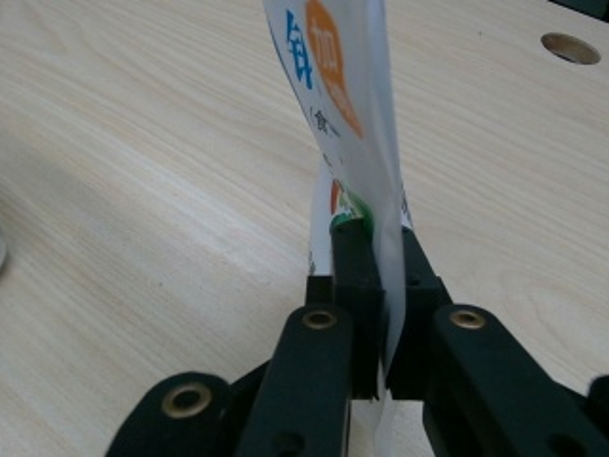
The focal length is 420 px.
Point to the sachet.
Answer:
(349, 105)

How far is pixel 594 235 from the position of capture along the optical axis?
0.20 metres

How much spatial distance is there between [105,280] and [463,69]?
26.4 cm

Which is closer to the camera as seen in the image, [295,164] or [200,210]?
[200,210]

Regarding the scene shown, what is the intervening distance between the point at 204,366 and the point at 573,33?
0.40m

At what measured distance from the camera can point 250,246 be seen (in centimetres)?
18.2

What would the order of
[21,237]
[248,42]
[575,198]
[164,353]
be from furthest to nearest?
[248,42], [575,198], [21,237], [164,353]

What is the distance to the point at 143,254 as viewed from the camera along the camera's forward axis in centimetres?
17.6

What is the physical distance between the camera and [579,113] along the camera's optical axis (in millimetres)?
269

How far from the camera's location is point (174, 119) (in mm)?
229

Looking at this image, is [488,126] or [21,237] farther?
[488,126]

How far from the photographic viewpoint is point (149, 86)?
0.24 m

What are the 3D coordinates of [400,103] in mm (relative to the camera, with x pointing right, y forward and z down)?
(61, 256, -78)

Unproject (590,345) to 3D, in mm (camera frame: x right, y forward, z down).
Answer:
(120, 165, 49)

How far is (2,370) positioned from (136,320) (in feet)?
0.14

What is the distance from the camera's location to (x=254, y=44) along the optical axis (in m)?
0.28

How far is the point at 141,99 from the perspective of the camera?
0.24 m

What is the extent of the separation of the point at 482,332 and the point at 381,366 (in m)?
0.02
